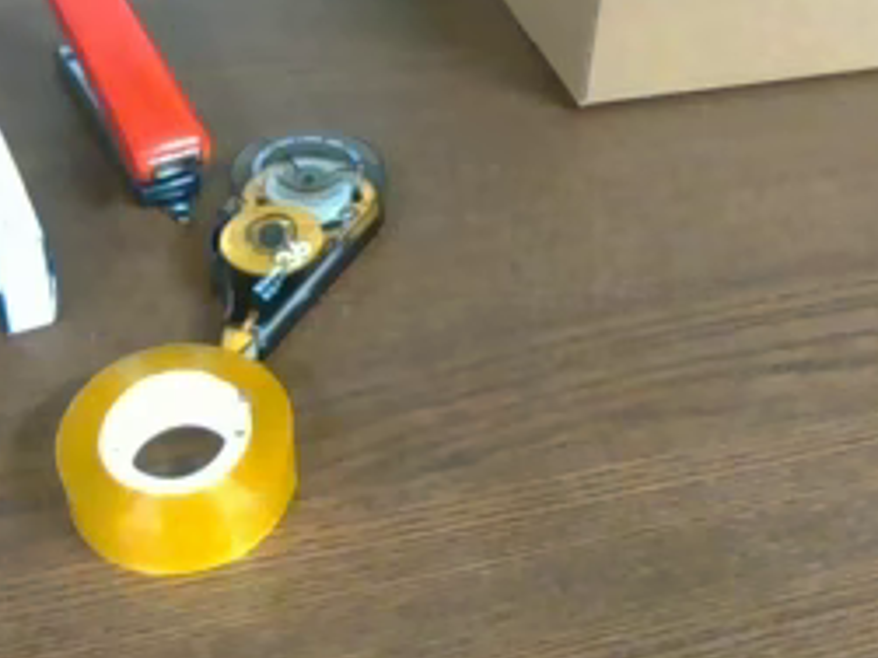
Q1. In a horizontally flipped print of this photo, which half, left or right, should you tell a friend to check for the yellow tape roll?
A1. right

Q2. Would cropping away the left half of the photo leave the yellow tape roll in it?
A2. no

